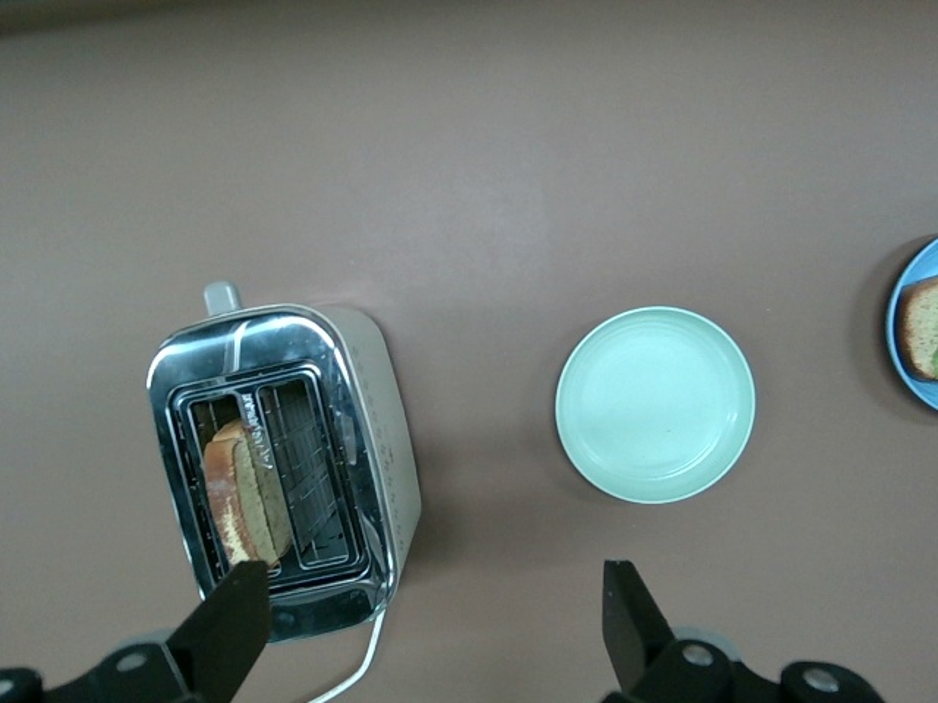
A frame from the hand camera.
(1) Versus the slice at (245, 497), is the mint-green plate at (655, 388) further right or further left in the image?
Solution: right
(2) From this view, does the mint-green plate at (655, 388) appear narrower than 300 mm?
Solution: yes
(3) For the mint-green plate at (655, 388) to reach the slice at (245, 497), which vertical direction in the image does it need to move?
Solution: down
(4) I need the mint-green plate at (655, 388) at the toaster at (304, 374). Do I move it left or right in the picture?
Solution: left
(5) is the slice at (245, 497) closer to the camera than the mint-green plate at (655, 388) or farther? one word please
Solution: closer
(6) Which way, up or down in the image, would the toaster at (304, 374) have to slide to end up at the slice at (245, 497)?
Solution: down
